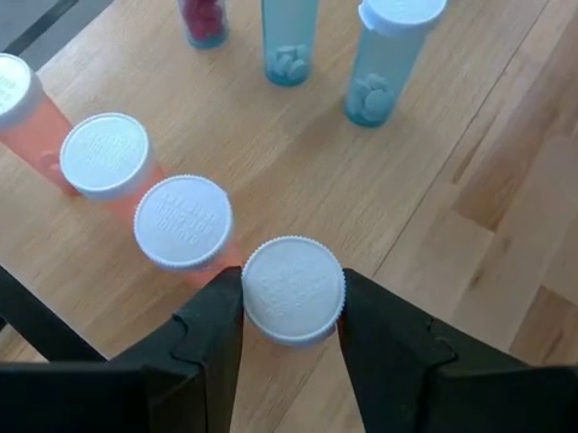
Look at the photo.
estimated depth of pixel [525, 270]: 0.306m.
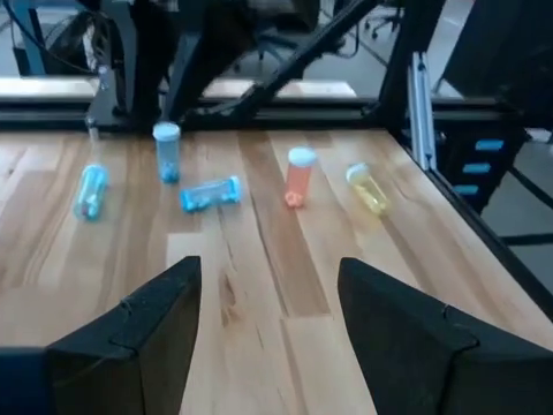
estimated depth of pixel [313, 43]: 0.465m.
